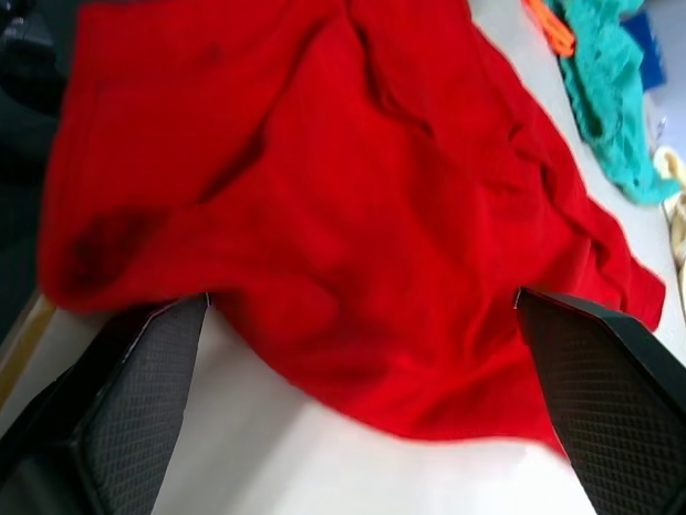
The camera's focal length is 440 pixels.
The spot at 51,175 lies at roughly 77 mm from the camera.
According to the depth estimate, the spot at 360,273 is 129 mm from the camera.
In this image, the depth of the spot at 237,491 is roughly 98 mm.
